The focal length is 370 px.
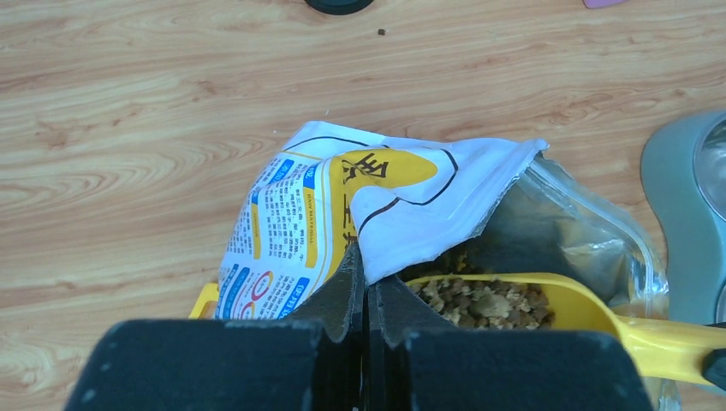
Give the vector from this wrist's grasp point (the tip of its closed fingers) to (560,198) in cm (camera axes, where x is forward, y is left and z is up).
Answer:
(1.5, -8.6, 2.2)

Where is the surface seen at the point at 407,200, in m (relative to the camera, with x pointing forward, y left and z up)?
(0.139, -0.014, 0.003)

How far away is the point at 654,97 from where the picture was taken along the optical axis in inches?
17.02

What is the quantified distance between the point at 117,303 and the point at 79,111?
23.0 centimetres

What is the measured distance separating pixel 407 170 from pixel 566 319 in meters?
0.125

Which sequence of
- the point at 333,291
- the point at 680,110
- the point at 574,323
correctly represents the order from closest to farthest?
1. the point at 333,291
2. the point at 574,323
3. the point at 680,110

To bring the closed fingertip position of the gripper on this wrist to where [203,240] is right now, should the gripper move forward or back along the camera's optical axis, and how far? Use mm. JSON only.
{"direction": "forward", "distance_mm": 262}

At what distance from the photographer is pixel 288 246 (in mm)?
157

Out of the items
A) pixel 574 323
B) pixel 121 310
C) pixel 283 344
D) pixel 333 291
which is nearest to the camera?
pixel 283 344

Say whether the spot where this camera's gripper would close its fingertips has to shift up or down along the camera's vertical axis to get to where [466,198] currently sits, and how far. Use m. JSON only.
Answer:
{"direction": "up", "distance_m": 0.021}

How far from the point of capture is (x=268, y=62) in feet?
1.442

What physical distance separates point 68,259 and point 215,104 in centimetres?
23.8

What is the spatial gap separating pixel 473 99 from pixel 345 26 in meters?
0.178

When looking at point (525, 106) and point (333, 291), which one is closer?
point (333, 291)

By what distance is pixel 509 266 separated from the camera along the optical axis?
0.662 ft

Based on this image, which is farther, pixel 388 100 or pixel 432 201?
pixel 388 100

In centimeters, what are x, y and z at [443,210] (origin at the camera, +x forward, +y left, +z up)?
(13.5, -2.6, 0.0)

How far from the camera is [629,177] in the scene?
1.376ft

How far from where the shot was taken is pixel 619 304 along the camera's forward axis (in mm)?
183

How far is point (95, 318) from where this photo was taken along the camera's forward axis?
0.400 metres

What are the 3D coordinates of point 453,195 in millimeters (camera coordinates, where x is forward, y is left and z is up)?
(139, -31, 5)

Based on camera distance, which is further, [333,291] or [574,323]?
[574,323]

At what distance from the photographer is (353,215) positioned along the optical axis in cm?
13.5

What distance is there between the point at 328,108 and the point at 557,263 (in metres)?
0.315

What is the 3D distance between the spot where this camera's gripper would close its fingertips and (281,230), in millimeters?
40

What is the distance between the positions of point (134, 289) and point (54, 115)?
231 millimetres

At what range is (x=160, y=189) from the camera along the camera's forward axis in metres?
0.419
